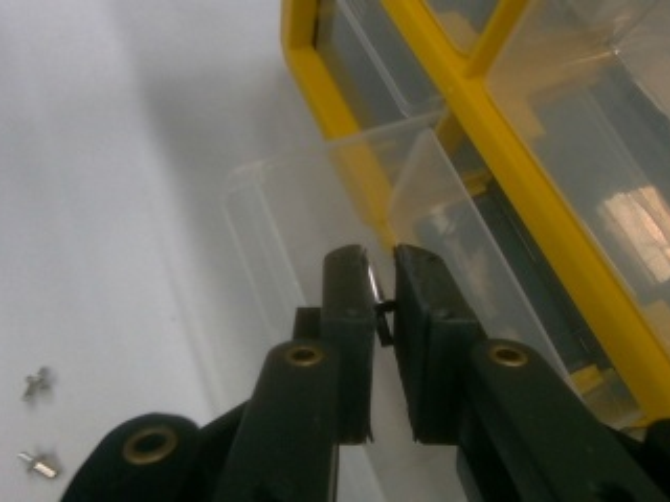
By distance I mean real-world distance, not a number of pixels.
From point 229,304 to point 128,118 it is 131 mm.
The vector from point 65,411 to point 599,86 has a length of 243 mm.
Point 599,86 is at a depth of 124 mm.
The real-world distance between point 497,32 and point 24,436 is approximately 248 mm.
